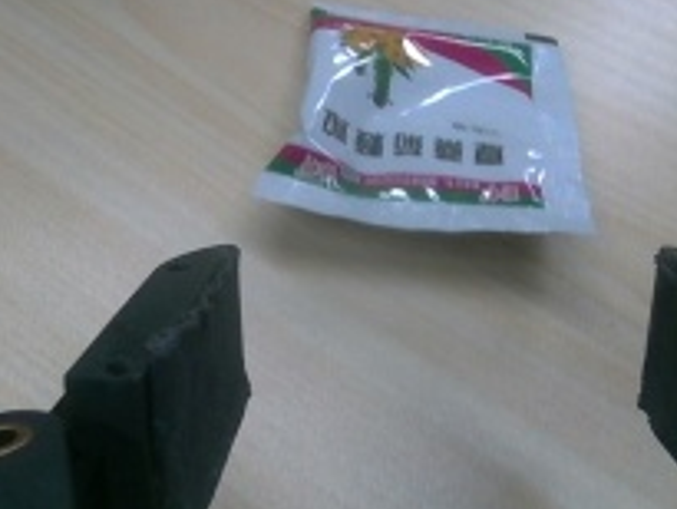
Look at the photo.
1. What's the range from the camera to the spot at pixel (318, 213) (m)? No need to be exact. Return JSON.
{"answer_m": 0.15}
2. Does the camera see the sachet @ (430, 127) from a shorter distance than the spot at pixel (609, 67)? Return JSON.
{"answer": true}
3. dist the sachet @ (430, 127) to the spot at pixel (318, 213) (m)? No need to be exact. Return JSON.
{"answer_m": 0.04}
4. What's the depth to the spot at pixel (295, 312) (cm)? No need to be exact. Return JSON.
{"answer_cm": 15}
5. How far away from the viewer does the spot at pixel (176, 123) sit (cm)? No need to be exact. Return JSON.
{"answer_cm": 18}
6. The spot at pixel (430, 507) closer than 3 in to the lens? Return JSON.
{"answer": false}
